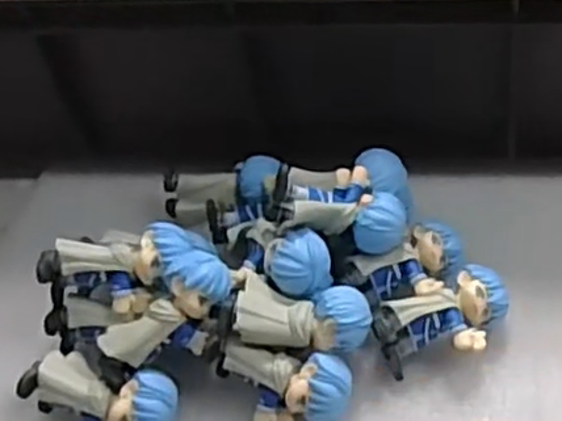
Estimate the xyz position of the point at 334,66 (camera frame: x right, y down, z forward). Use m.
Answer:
(0.030, -0.080, 0.433)

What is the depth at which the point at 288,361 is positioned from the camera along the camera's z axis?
1.129ft

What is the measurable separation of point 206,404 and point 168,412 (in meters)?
0.021

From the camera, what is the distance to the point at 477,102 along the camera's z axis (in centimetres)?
44.7

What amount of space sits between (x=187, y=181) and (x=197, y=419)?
12.2 centimetres

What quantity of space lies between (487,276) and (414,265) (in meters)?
0.035

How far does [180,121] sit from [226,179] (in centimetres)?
4.6

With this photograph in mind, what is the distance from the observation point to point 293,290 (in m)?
0.350

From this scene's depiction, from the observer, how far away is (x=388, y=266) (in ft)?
1.203

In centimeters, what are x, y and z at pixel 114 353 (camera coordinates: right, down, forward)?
(-6.6, 5.8, 35.1)

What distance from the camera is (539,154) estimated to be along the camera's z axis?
447 millimetres

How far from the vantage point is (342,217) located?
0.358m

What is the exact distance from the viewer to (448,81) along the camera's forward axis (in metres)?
0.445

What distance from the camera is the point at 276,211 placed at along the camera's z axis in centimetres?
36.2

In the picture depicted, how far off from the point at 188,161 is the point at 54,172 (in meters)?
0.086

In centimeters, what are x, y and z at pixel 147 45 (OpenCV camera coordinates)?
(-6.7, -8.6, 41.8)

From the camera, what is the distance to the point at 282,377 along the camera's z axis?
1.122ft
